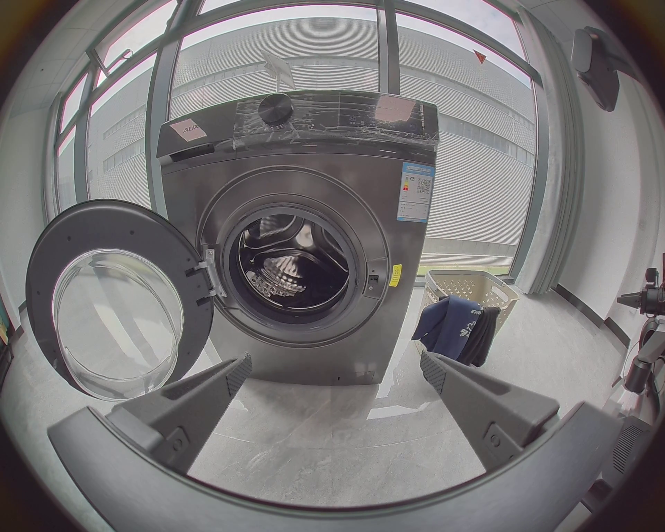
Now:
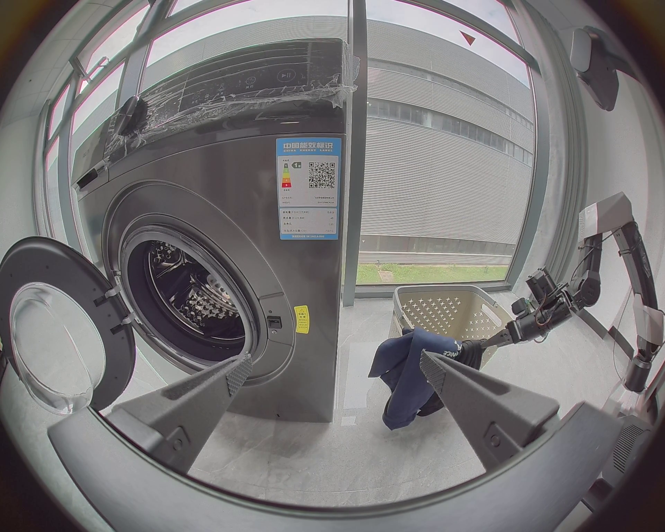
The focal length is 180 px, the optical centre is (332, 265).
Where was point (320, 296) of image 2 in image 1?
[410, 260]
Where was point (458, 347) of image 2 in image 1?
[481, 308]
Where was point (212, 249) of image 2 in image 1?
[342, 225]
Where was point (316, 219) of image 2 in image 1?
[417, 210]
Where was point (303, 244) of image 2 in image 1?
[408, 224]
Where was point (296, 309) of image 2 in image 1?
[394, 267]
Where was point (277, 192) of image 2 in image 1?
[400, 192]
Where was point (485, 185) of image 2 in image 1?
[491, 189]
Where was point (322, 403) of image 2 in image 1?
[382, 359]
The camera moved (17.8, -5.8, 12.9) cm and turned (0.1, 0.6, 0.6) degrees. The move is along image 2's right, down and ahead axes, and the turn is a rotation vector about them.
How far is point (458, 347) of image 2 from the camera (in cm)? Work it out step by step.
Match in image 1: (481, 308)
Lens distortion: too large to triangulate
Estimated depth ≈ 34.4 cm
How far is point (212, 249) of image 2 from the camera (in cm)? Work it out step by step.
Match in image 1: (342, 225)
Lens distortion: too large to triangulate
Estimated depth ≈ 22.0 cm
